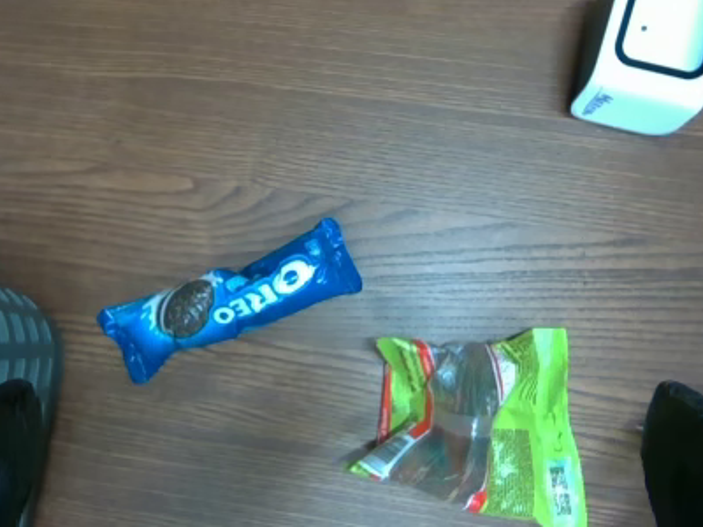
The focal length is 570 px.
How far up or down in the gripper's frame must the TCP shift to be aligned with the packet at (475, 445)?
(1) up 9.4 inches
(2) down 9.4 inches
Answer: (2)
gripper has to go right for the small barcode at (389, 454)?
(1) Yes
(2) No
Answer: (1)
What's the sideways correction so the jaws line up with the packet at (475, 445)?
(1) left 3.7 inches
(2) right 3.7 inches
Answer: (2)
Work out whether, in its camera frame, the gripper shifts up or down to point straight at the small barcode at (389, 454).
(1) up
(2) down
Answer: (2)
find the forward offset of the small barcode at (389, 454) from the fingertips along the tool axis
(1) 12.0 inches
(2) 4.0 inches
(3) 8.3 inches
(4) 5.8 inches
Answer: (3)
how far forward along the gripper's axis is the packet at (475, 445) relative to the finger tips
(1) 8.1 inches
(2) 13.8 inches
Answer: (1)
